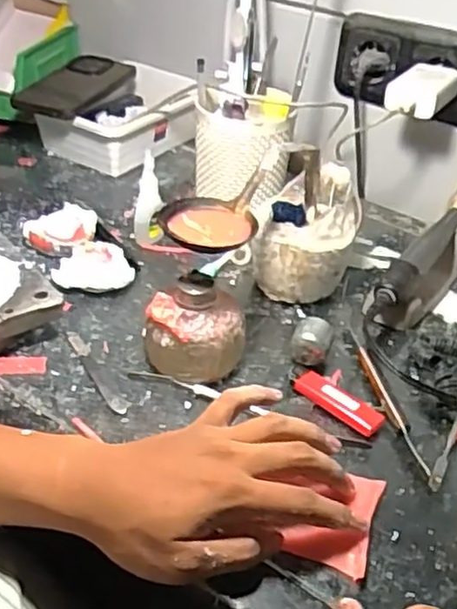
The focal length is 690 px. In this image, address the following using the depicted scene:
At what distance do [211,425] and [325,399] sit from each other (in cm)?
11.1

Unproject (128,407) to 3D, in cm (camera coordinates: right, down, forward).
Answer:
(-7.3, 7.6, 49.0)

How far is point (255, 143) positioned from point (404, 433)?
304mm

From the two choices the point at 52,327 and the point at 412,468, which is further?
the point at 52,327

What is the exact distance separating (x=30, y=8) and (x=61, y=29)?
57 millimetres

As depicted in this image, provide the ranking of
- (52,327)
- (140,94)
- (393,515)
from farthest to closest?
(140,94), (52,327), (393,515)

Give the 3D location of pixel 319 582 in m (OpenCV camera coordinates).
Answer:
(0.053, 0.164, 0.389)

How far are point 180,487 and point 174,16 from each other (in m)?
0.667

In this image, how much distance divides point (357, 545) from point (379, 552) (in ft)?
0.046

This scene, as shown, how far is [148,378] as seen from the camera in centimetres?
51.2

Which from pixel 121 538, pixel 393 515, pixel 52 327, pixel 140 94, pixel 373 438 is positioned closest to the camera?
pixel 121 538

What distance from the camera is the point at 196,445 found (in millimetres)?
404

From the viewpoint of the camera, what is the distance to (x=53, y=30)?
90.7cm

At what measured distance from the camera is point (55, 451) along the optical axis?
40.3cm

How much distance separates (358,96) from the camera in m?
0.749

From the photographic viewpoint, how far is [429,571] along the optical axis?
0.401 metres

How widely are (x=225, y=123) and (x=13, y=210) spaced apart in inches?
9.03

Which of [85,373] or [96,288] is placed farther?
[96,288]

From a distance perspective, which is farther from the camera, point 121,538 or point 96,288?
point 96,288

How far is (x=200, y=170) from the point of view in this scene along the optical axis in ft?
2.223

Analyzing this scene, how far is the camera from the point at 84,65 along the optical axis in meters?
0.842

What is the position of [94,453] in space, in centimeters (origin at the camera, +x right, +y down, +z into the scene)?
(-8.1, 9.0, 40.2)

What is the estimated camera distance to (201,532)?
14.48 inches
